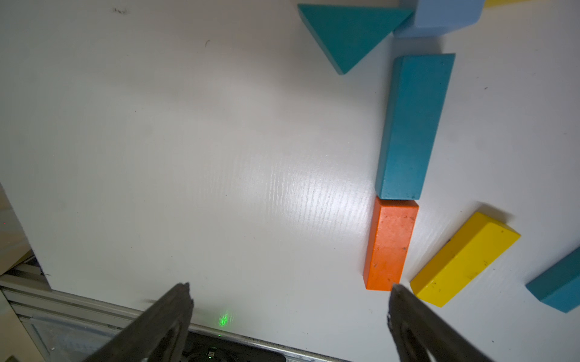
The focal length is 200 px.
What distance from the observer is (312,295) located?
22.7cm

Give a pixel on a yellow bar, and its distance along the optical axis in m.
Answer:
[465,257], 0.169 m

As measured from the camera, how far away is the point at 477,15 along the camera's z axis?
0.313 feet

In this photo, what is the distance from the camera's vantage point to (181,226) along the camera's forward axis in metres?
0.208

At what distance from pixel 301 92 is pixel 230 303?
241 mm

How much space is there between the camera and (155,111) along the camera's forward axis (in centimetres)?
16.3

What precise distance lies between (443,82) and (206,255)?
246 millimetres

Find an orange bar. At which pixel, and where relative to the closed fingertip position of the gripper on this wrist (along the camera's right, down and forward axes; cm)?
(390,244), offset (8.5, 0.0, 7.6)

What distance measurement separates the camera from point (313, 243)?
198 millimetres

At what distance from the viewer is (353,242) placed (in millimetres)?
192

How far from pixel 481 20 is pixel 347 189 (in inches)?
4.97

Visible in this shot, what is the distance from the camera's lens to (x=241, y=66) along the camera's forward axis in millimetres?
143

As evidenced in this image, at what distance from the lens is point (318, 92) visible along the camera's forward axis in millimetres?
144

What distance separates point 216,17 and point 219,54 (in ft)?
0.064

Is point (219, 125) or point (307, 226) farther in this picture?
point (307, 226)

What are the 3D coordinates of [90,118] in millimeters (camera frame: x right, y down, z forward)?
(-169, -49, 171)

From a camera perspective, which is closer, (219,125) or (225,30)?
(225,30)

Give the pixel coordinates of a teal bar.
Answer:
(410,125)

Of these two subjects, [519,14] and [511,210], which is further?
[511,210]

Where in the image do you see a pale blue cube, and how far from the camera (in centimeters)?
(439, 15), 9.7 centimeters

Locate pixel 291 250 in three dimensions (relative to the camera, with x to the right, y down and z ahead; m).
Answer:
(0.002, 0.067, 0.204)
